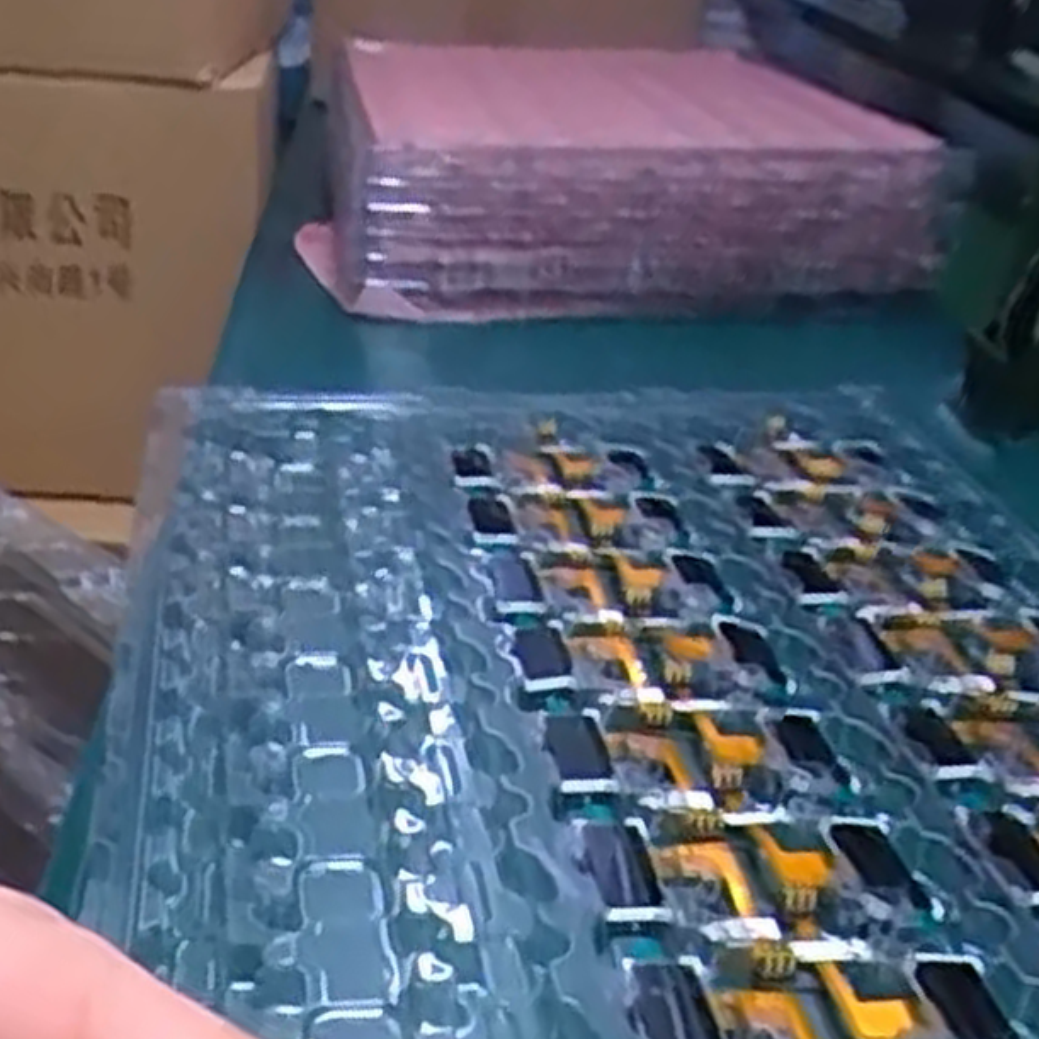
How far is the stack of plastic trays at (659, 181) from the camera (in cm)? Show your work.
Edge pixels: (327, 177), (945, 190)
Actual size ≈ 38.8 cm
Size in pixels = √((945 − 327)² + (190 − 177)²) = 618 px
Focal length ≈ 1350 px
Depth = focal length × actual size ÷ size in pixels = 1350 × 38.8 ÷ 618 = 84.8 cm
